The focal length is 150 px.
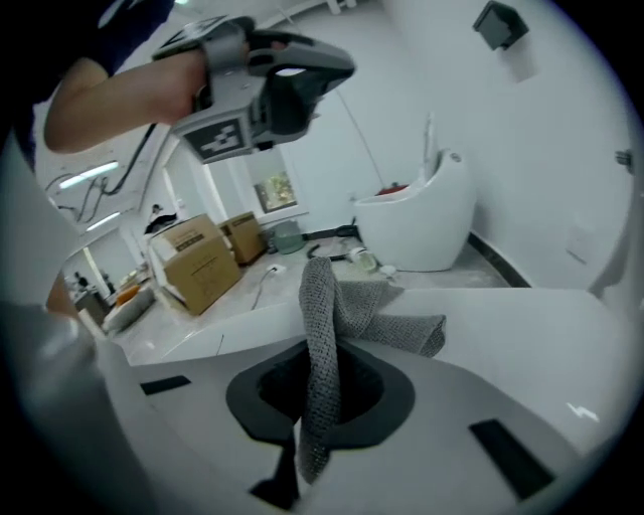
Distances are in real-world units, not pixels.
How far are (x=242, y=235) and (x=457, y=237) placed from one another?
1.946 meters

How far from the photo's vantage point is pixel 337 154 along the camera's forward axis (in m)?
1.430

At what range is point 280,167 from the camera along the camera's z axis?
194.4 cm

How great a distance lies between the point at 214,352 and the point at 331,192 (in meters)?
1.745

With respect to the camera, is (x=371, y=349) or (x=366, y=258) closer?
(x=371, y=349)

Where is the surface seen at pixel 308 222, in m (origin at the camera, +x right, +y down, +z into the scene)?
(-0.232, -0.458, 1.927)

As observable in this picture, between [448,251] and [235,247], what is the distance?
1932mm

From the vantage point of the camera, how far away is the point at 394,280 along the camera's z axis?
837mm

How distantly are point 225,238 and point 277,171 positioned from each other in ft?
4.225

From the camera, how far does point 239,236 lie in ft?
5.331

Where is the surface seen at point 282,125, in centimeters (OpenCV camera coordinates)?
(-4.4, -13.4, 12.1)

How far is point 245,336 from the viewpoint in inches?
5.77

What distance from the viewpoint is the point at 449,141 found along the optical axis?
0.868 m

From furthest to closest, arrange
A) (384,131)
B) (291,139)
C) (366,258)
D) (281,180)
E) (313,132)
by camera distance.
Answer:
(281,180) → (313,132) → (384,131) → (366,258) → (291,139)

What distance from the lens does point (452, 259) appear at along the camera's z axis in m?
0.718

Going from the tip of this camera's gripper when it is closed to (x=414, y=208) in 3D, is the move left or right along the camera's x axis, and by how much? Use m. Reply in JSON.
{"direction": "right", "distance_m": 0.420}

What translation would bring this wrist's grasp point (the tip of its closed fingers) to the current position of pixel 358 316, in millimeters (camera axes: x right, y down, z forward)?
(32, -8, 5)

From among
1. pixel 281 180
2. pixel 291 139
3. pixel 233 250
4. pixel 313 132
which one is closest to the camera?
pixel 291 139

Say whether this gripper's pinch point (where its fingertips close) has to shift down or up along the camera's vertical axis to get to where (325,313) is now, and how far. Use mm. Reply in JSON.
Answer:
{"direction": "up", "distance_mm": 19}

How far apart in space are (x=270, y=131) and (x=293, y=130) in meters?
0.026

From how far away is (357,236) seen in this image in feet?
5.142

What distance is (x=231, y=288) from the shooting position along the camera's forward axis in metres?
1.295

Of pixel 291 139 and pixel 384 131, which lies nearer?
pixel 291 139

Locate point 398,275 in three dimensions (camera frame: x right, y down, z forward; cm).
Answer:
(43.6, 10.1, 86.7)

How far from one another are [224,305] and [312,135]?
74.18 inches

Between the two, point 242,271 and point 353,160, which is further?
point 242,271

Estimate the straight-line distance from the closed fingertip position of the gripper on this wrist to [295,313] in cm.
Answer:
5.3
